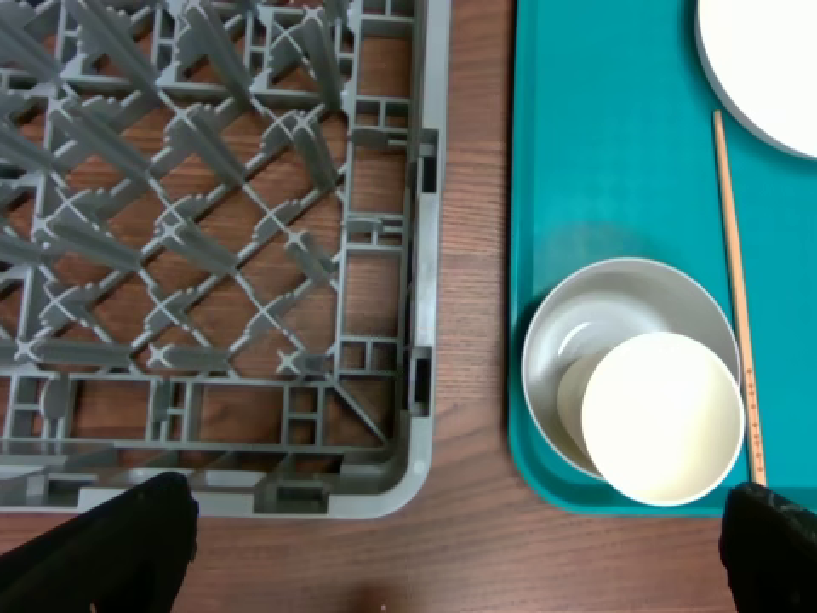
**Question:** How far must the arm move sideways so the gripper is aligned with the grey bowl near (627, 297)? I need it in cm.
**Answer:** 9.7 centimeters to the right

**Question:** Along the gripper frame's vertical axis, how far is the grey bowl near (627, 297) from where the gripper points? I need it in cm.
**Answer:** 6.5 centimeters down

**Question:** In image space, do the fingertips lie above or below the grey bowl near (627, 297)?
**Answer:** below

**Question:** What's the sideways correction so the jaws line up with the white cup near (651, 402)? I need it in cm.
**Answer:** 8.6 centimeters to the right

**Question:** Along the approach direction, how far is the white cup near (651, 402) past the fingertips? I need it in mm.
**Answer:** 134 millimeters

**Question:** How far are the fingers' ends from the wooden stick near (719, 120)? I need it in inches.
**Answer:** 13.8 inches

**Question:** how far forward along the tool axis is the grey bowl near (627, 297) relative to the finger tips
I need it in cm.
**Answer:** 22.4 centimeters

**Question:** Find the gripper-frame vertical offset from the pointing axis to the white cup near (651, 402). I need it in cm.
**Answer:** 7.5 centimeters down

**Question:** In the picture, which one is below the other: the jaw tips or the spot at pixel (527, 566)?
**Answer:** the spot at pixel (527, 566)

